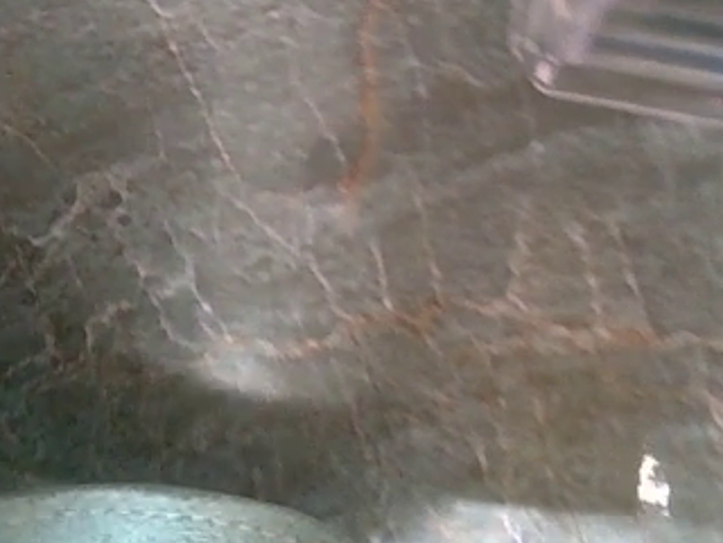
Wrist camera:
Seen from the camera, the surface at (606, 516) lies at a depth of 10.3 centimeters.
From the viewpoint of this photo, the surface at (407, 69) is 9.0 centimeters away.
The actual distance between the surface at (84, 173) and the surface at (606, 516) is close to 7.2 centimeters.
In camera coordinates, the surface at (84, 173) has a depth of 10.0 centimeters.
